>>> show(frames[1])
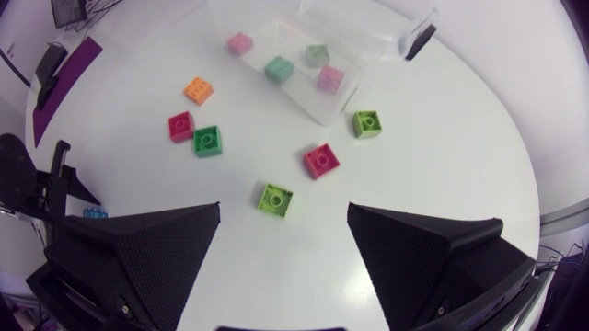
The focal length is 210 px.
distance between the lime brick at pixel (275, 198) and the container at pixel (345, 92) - 14 cm.
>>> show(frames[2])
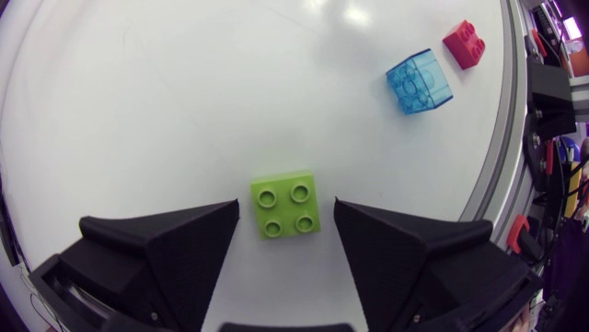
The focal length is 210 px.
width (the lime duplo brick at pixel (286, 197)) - 3 cm.
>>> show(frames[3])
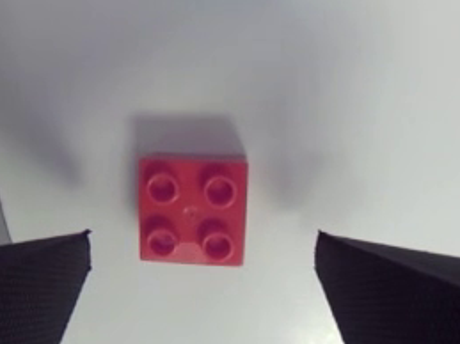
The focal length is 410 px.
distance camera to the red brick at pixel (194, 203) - 12 cm.
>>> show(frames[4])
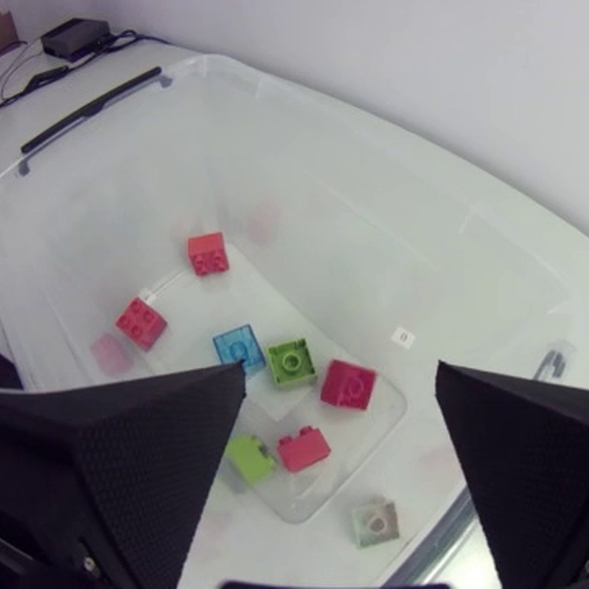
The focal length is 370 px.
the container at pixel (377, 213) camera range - 19 cm.
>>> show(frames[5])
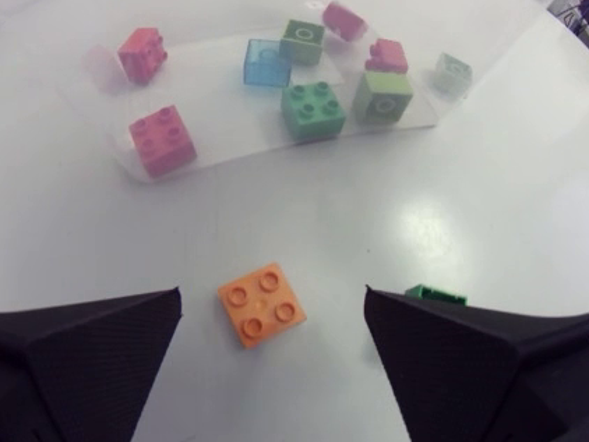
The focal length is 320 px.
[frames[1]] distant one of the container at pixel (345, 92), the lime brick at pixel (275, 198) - The lime brick.
